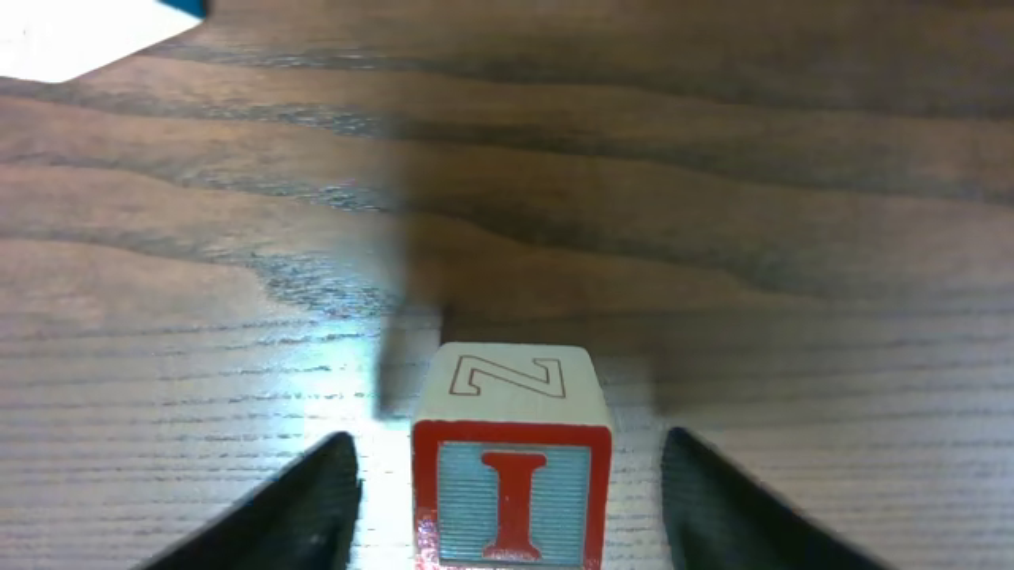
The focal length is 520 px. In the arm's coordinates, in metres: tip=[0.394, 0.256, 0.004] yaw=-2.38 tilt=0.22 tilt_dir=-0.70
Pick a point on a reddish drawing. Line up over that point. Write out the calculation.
Reddish drawing: at (472, 364)
Going straight down, the gripper lands at: (500, 471)
Offset right in the picture ≈ -0.005 m
Offset up in the picture ≈ 0.020 m
Picture right, in the arm's axes = (cos(yaw), sin(yaw)) = (cos(-2.38), sin(-2.38)) = (-0.724, -0.690)
Picture up, in the arm's axes = (-sin(yaw), cos(yaw)) = (0.690, -0.724)
Move = offset right * picture right + offset up * picture up = -0.005 * (-0.724, -0.690) + 0.020 * (0.690, -0.724) = (0.017, -0.011) m
New position = tip + move = (0.394, 0.256) + (0.017, -0.011) = (0.411, 0.245) m
Length of the move = sqrt(0.017^2 + (-0.011)^2) = 0.02025 m
Already lined up (within 0.02 m)? 0.02025 >= 0.02, so no
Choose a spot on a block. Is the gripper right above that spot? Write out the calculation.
Block: at (512, 426)
Going straight down, the gripper lands at: (500, 471)
Offset right in the picture ≈ 0.002 m
Offset up in the picture ≈ 0.018 m
Picture right, in the arm's axes = (cos(yaw), sin(yaw)) = (cos(-2.38), sin(-2.38)) = (-0.724, -0.690)
Picture up, in the arm's axes = (-sin(yaw), cos(yaw)) = (0.690, -0.724)
Move = offset right * picture right + offset up * picture up = 0.002 * (-0.724, -0.690) + 0.018 * (0.690, -0.724) = (0.011, -0.014) m
New position = tip + move = (0.394, 0.256) + (0.011, -0.014) = (0.405, 0.242) m
Length of the move = sqrt(0.011^2 + (-0.014)^2) = 0.018 m
Lined up (within 0.02 m)? 0.018 < 0.02, so yes
